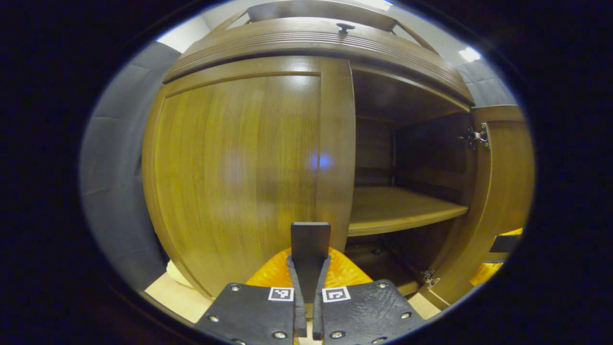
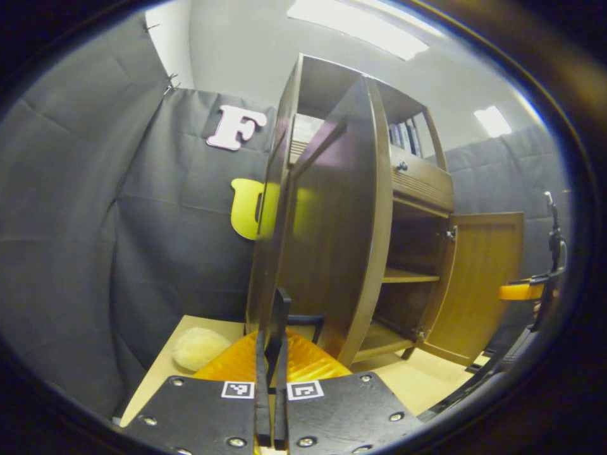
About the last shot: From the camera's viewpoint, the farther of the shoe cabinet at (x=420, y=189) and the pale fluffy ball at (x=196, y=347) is the shoe cabinet.
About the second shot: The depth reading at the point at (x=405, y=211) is 61.2 centimeters.
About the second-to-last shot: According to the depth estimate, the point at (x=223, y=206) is 14.5 centimeters from the camera.
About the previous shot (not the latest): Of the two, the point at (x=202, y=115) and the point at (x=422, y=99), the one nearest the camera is the point at (x=202, y=115).
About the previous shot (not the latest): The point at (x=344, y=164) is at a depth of 14.3 centimeters.
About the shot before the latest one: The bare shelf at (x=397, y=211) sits 22.5 centimeters from the camera.
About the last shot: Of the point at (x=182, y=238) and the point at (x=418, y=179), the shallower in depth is the point at (x=418, y=179).
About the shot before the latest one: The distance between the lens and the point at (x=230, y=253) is 15.3 centimeters.
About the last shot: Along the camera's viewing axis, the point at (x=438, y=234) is 60.5 centimeters out.
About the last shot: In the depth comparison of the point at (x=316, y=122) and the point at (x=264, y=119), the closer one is the point at (x=316, y=122).
